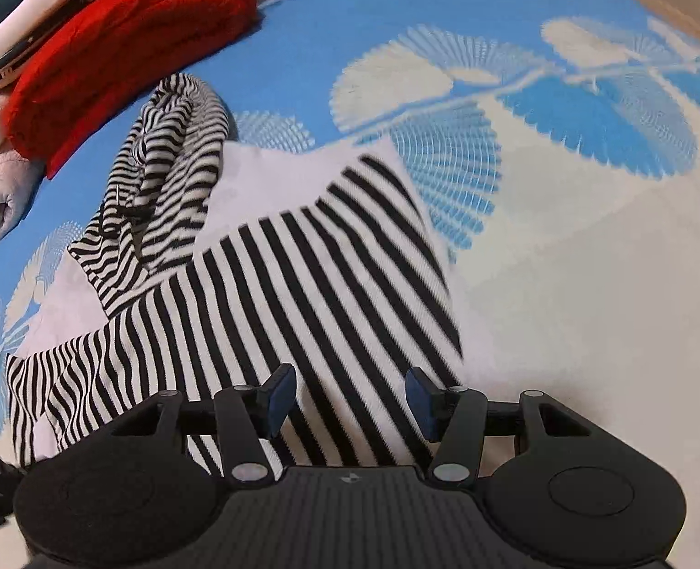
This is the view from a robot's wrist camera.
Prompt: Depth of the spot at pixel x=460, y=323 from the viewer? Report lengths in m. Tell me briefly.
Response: 0.186 m, roughly.

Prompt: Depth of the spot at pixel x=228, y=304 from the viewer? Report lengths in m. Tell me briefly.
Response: 0.207 m, roughly.

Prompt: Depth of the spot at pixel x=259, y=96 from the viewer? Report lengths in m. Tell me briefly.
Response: 0.360 m, roughly.

